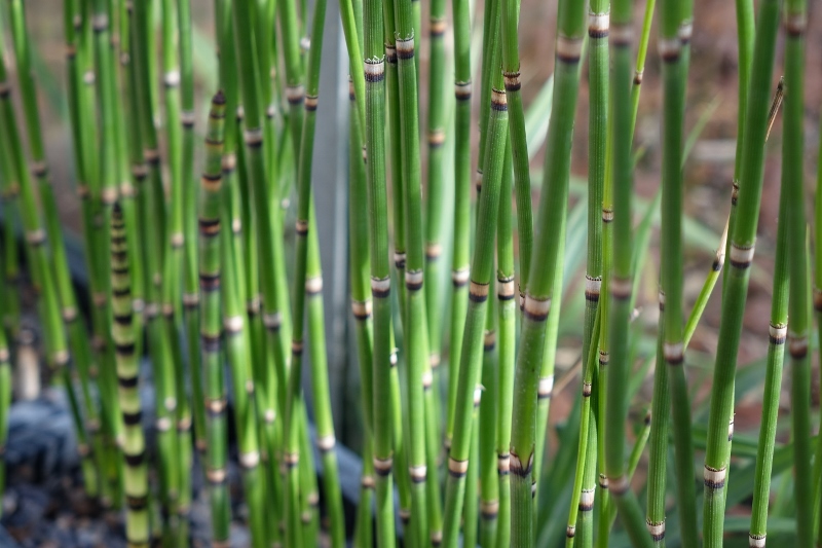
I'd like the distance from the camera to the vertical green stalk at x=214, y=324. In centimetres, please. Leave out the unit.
72.9
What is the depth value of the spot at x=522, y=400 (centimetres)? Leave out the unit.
53.5
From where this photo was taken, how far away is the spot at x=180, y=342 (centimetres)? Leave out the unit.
81.1
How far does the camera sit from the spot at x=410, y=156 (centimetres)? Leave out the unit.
56.6
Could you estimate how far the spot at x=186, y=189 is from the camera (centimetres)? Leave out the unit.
73.4
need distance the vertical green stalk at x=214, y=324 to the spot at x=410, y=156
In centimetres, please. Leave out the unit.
21.9
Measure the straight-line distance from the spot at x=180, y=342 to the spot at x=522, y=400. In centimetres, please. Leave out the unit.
34.4
